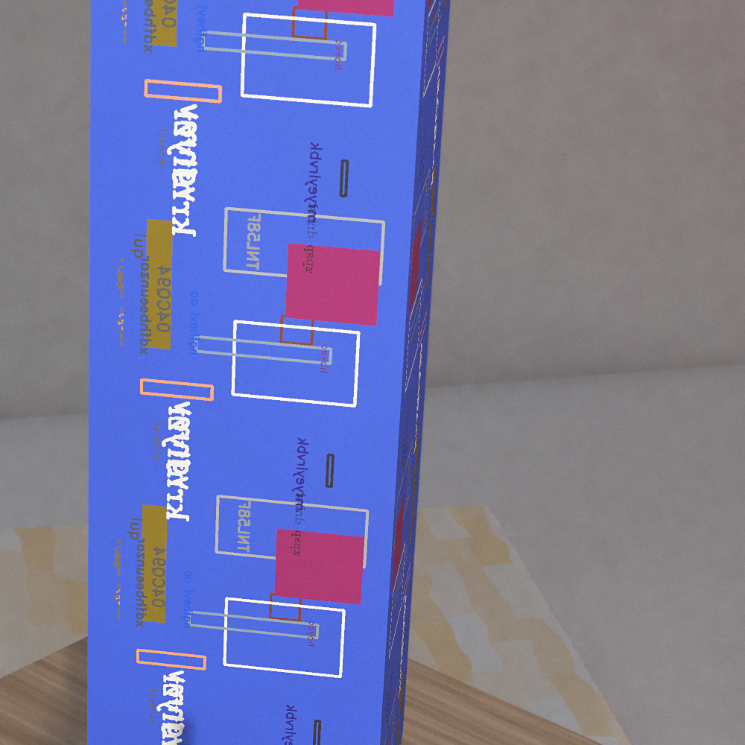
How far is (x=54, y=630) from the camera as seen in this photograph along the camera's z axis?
158.7 centimetres

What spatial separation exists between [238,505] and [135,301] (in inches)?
2.08

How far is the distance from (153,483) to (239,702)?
0.191 feet

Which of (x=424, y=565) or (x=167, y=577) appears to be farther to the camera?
(x=424, y=565)

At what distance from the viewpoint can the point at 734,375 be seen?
12.361 feet

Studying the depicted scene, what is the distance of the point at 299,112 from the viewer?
1.610 feet

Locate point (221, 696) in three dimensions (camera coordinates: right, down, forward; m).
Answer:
(-0.035, 0.076, 0.546)

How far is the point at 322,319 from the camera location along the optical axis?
0.508 meters

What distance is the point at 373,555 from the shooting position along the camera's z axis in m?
0.528

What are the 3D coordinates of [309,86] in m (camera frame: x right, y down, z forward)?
(-0.013, -0.060, 0.488)

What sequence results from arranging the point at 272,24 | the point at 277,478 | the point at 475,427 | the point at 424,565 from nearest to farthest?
the point at 272,24
the point at 277,478
the point at 424,565
the point at 475,427

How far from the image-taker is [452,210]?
3.550 m

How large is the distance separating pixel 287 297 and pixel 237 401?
28 mm

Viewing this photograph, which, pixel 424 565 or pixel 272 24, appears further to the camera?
pixel 424 565

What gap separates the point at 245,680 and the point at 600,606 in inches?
98.36

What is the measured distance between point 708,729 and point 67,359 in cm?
119.3

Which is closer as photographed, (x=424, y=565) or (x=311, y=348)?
(x=311, y=348)

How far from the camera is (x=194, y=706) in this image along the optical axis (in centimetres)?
54.8

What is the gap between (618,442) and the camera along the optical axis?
11.469 ft

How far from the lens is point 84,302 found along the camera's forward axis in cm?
342.6

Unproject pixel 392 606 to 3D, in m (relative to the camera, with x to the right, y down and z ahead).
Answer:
(0.005, 0.055, 0.544)

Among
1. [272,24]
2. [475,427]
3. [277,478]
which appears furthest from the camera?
[475,427]
